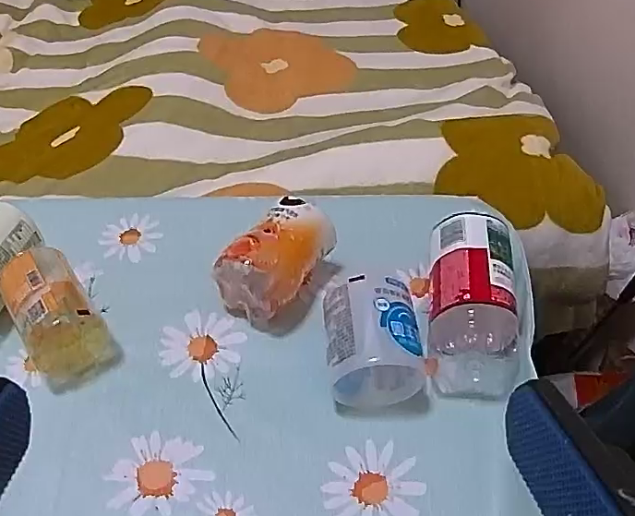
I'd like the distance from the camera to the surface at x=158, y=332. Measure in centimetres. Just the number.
40.7

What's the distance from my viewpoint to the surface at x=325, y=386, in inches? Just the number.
15.2

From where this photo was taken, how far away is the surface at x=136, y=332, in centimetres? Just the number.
40.6

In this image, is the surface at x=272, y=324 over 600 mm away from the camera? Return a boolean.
false

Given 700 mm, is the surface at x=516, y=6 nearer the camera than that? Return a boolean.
false

